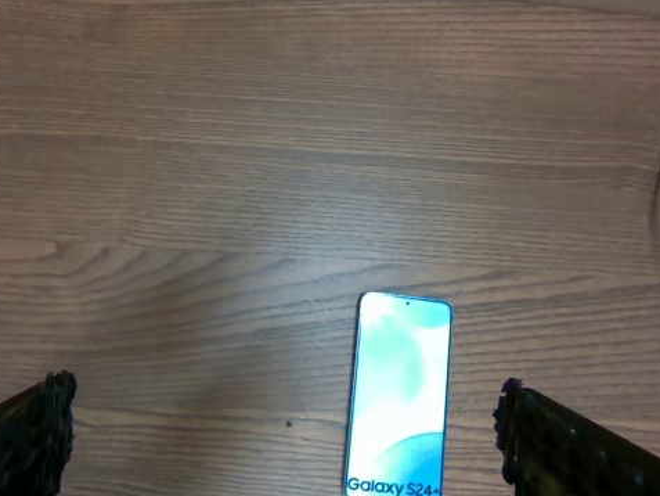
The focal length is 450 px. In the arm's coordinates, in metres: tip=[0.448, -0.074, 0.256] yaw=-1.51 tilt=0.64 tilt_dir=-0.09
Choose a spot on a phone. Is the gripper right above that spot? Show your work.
Phone: at (404, 323)
Going straight down, the gripper lands at: (252, 349)
Gap right in the picture ~ 0.118 m
Gap up in the picture ~ 0.021 m
Picture right, in the arm's axes = (cos(yaw), sin(yaw)) = (cos(-1.51), sin(-1.51)) = (0.061, -0.998)
Picture up, in the arm's axes = (-sin(yaw), cos(yaw)) = (0.998, 0.061)
Move = gap right * picture right + gap up * picture up = 0.118 * (0.061, -0.998) + 0.021 * (0.998, 0.061) = (0.028, -0.116) m
Goal = tip + move = (0.448, -0.074) + (0.028, -0.116) = (0.476, -0.190) m
Distance to move = sqrt(0.028**2 + (-0.116)**2) = 0.119 m
Lined up (within 0.02 m)? 0.119 >= 0.02, so no
